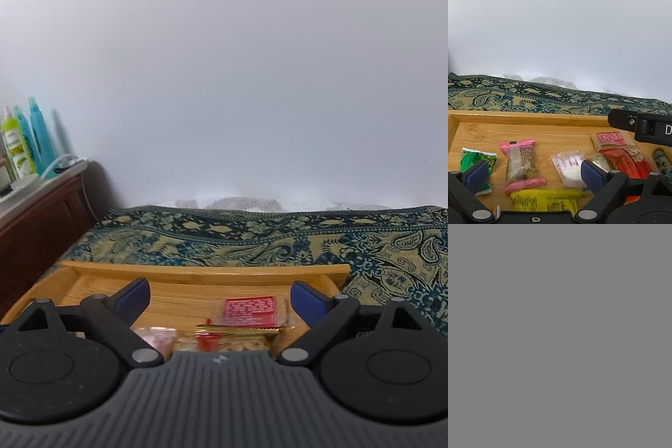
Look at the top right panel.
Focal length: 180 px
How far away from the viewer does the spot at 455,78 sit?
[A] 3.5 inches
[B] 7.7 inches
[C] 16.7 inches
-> C
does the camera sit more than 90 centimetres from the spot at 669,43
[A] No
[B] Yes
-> A
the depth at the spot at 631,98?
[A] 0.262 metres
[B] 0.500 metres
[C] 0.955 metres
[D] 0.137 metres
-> B
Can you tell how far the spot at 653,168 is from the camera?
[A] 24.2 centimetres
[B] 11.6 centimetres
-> A
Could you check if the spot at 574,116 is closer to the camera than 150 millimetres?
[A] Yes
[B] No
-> B
